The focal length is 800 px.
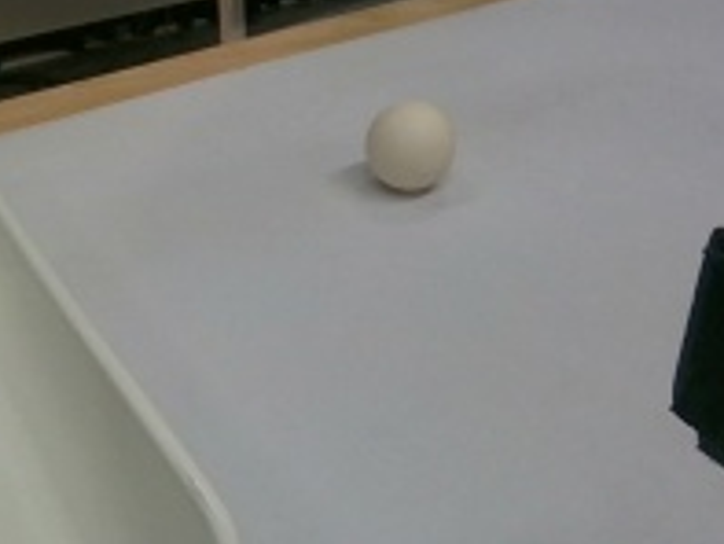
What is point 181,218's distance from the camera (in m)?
0.35

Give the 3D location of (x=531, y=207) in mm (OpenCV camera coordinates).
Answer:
(73, -29, 372)

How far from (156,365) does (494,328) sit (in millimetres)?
121

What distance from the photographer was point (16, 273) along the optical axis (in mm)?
173

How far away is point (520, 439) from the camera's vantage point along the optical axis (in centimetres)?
25.8

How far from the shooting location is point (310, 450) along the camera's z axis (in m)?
0.25

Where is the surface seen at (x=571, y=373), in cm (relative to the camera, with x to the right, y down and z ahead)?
(6.7, 3.3, 28.3)

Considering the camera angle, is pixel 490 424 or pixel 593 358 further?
pixel 593 358

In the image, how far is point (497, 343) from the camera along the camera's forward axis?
29.4 centimetres

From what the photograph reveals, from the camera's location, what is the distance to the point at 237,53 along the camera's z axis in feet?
1.89

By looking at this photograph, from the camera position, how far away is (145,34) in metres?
2.28

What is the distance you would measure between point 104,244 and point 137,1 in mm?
1618

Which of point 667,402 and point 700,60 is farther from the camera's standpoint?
point 700,60

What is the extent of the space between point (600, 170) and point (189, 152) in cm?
20.1

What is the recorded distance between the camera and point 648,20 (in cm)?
58.4

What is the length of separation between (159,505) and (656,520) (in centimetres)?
15.6

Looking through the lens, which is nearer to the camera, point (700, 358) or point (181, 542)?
point (700, 358)

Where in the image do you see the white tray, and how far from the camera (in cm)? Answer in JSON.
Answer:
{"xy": [45, 288], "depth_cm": 15.0}
